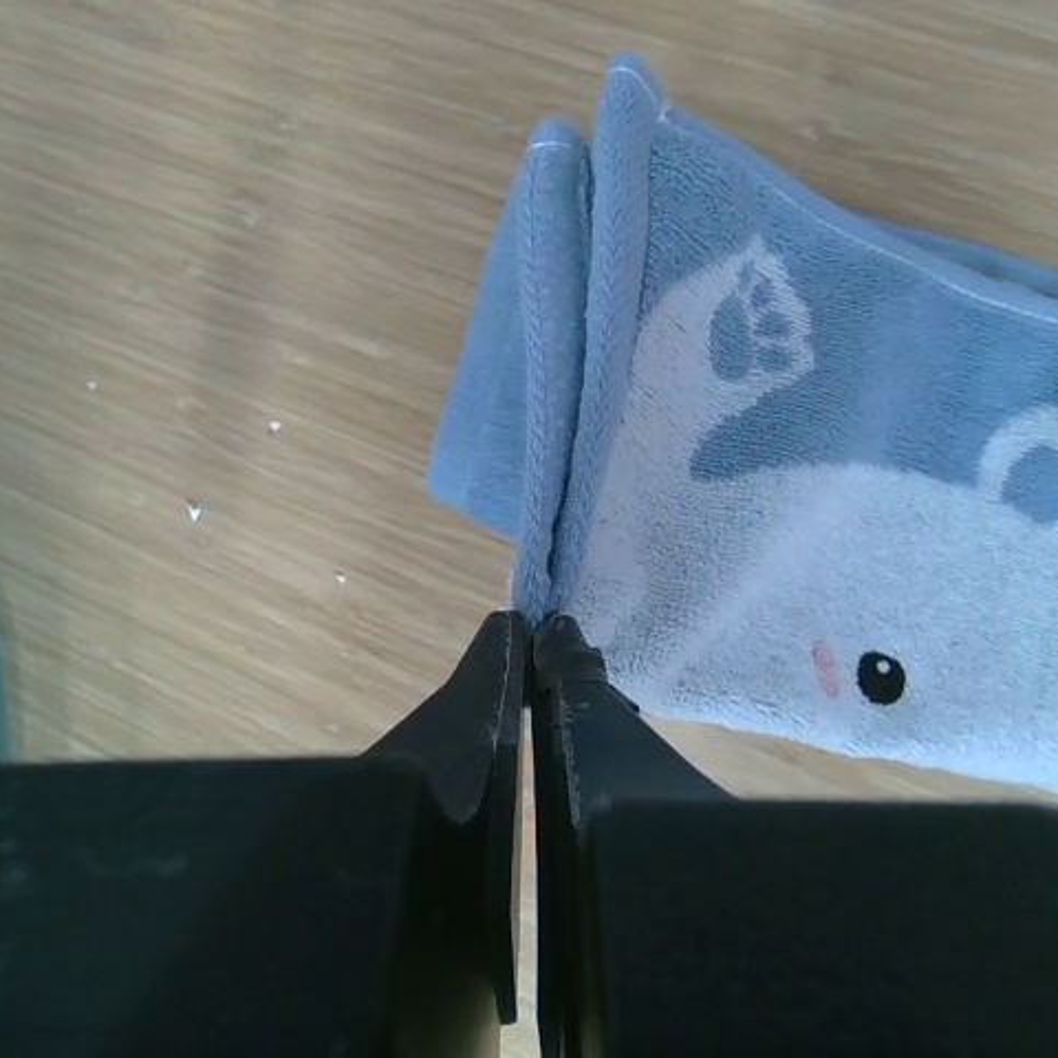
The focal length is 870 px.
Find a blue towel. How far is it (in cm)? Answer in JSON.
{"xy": [869, 490], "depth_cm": 24.5}
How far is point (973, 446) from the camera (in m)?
0.237
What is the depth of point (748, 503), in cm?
24.7
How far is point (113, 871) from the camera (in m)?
0.032
